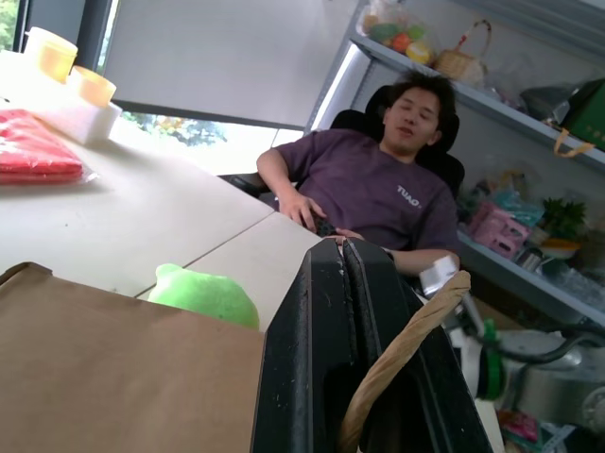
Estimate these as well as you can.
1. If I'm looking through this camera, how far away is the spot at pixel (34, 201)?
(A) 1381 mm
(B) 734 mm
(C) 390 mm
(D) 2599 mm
(C)
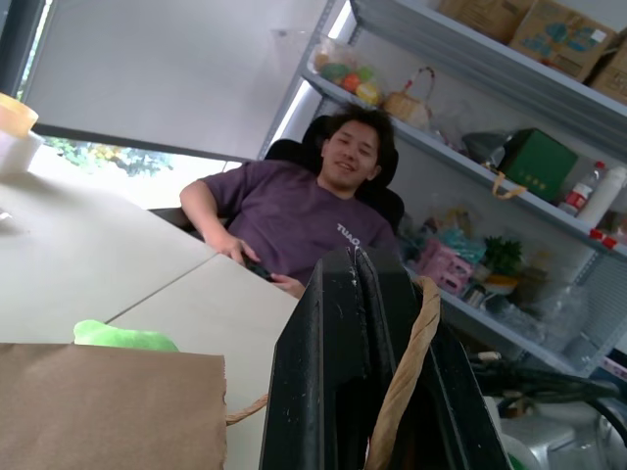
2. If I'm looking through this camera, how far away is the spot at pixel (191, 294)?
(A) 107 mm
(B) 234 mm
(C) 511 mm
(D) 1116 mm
(C)
